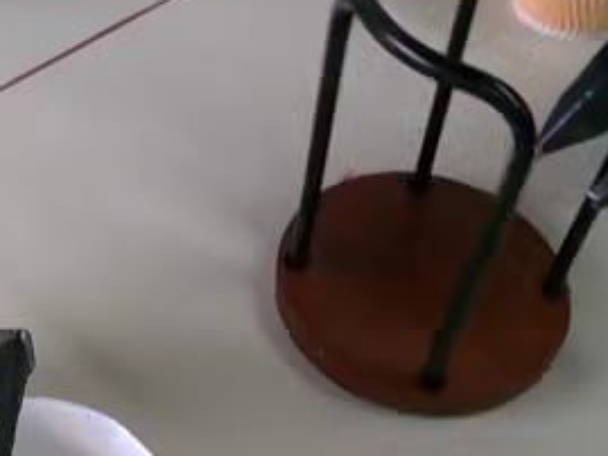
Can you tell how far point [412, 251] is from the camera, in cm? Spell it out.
thirty-two centimetres

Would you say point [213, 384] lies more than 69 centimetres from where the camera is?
no

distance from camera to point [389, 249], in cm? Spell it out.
thirty-two centimetres

